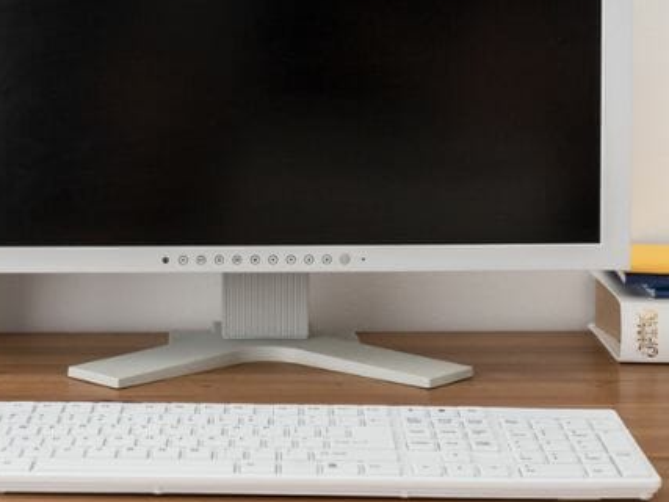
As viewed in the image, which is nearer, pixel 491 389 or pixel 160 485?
pixel 160 485

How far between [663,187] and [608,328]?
0.64ft

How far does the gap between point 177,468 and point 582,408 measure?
0.36 meters

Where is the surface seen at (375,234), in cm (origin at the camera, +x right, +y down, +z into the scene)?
(4, -2, 117)

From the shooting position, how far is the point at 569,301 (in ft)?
4.67

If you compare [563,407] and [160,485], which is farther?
[563,407]

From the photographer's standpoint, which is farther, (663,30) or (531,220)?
(663,30)

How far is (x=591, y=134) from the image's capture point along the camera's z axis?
46.1 inches

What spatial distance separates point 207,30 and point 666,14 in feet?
1.73

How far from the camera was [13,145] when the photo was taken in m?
1.14

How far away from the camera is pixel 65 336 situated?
1.35 m

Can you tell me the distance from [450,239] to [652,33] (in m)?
0.38

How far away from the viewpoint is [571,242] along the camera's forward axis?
1178mm

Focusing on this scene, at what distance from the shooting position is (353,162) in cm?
116

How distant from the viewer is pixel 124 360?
1181mm

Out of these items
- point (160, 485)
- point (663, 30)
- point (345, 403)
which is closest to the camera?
point (160, 485)

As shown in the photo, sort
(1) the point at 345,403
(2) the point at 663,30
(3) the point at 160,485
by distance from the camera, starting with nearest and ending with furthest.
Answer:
(3) the point at 160,485
(1) the point at 345,403
(2) the point at 663,30

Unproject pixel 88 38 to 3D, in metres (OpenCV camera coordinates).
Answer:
(-0.22, -0.19, 1.13)

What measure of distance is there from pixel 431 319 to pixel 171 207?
0.38m

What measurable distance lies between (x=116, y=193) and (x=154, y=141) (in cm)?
6

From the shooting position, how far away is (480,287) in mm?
1412

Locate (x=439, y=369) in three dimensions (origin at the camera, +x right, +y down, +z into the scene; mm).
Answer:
(91, 104, 1162)

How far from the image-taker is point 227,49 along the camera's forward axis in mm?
1137
